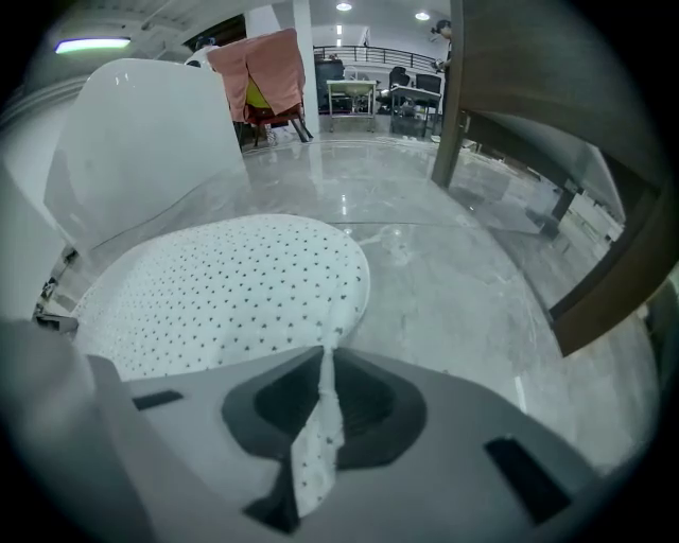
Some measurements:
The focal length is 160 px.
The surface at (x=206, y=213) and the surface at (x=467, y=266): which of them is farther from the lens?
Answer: The surface at (x=206, y=213).
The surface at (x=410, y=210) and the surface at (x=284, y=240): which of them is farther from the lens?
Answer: The surface at (x=410, y=210).
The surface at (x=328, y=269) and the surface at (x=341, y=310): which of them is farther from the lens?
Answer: The surface at (x=328, y=269).
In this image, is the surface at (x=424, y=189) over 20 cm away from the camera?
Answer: Yes.
